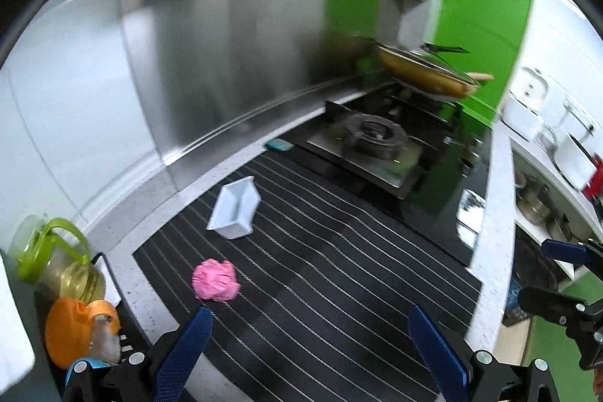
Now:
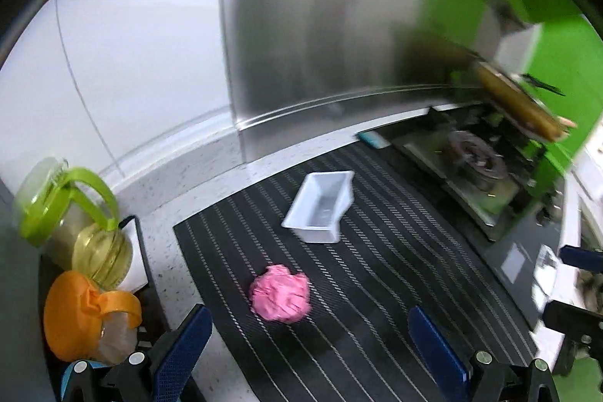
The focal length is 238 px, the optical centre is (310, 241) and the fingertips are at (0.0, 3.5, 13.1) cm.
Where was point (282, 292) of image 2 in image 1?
[210, 274]
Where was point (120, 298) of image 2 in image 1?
[103, 304]
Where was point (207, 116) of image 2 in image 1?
[141, 161]
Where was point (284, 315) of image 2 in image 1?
[216, 292]
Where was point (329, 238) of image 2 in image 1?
[243, 230]
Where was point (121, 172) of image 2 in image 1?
[84, 219]
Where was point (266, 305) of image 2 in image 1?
[202, 288]
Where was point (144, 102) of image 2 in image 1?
[92, 160]
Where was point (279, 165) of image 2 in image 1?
[204, 186]
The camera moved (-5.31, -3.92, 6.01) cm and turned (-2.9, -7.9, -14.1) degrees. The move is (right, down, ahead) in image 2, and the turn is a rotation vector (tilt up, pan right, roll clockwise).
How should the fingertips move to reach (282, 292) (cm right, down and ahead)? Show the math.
Match in image 1: (210, 274)
Lens distortion: small
Corrected for the turn = (210, 274) rotated by (2.9, 7.9, 14.1) degrees = (243, 241)
Disparity in y = 241 - 292 = -51 px
Pixels from centre = 241 - 241 = 0 px
Depth = (focal length × move down - pixels from centre × move ahead) / disparity = (238 × (-3.92) - 0 × 6.01) / (-51) = (-932.96 - 0) / (-51) = -932.96 / (-51) = 18.3 cm
Right of the camera = (x - centre x) × depth / focal length = (282 - 310) × 18.3 / 238 = -2.2 cm
Down from the camera = (y - centre y) × depth / focal length = (292 - 241) × 18.3 / 238 = 3.9 cm
From the fingertips = (right, down, depth) - fingertips = (-2.2, 3.9, 18.3) - (0.0, 3.5, 13.1) = (-2.2, 0.4, 5.2) cm
Would the fingertips close on that exact spot? no
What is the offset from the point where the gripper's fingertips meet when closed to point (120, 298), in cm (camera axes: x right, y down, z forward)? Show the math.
Match in image 1: (103, 304)
Lens distortion: too large to triangulate
Depth by eye ≈ 13.7 cm
Right of the camera ≈ -14.7 cm
Down from the camera ≈ 4.5 cm
From the fingertips = (right, down, depth) - fingertips = (-14.7, 4.5, 13.7) - (0.0, 3.5, 13.1) = (-14.7, 1.0, 0.6) cm
Would the fingertips close on that exact spot? no
